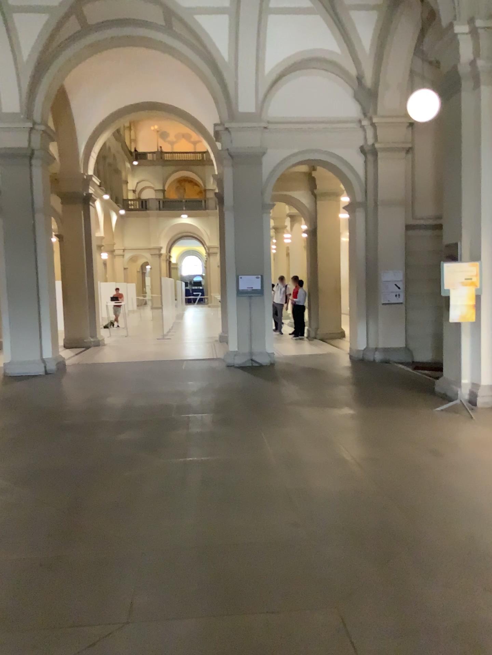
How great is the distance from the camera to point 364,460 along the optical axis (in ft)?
15.8

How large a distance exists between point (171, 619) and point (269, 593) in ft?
1.69

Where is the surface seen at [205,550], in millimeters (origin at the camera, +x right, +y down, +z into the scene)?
(-241, 1390, 3279)

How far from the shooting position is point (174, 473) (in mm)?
4625

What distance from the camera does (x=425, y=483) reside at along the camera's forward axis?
423cm

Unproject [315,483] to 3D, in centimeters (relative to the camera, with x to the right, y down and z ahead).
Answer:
(56, 130, 432)

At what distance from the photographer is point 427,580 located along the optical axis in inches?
114

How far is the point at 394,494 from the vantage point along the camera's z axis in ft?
13.3

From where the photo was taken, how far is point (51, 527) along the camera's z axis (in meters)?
3.65

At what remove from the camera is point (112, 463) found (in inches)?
192

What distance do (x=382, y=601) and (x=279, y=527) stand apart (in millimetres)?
971

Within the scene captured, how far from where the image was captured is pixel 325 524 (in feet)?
11.8

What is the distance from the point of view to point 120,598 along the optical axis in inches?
110

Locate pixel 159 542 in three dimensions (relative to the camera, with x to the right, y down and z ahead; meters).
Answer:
(-0.54, 1.39, 3.39)
